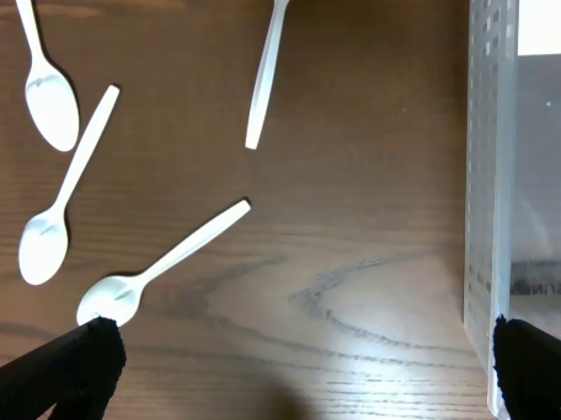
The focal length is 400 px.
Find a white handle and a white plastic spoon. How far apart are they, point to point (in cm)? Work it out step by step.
White handle: at (96, 125), depth ~ 29.3 cm
White plastic spoon: at (52, 106), depth ~ 29.3 cm
Gap across the image ~ 3.6 cm
Depth gap = 29.3 - 29.3 = 0.0 cm
Total distance = sqrt(gap across the image**2 + depth gap**2) = sqrt(3.6**2 + 0.0**2) = 3.6 cm
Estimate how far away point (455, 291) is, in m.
0.284
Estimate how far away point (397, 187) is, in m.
0.280
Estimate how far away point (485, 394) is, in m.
0.290
